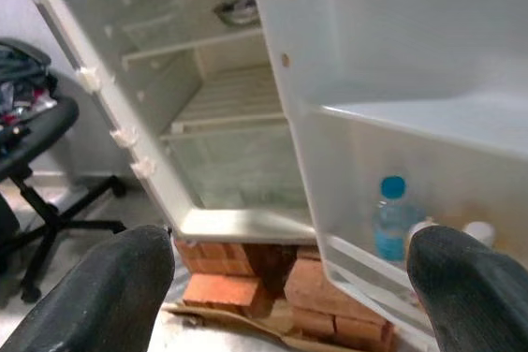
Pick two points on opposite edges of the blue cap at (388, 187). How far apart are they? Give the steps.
True size ≈ 3.3 cm
Endpoints: (380, 187), (404, 187)
Apparent size = 404 - 380 = 24 px
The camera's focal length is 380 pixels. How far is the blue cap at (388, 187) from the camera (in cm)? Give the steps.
Depth = focal length · true size / apparent size = 380 · 3.3 / 24 = 52.2 cm
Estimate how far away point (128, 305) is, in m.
0.072
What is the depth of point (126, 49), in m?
0.742
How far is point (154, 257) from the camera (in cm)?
8.5
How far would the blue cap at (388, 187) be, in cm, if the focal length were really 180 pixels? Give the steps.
Depth = focal length · true size / apparent size = 180 · 3.3 / 24 = 24.8 cm
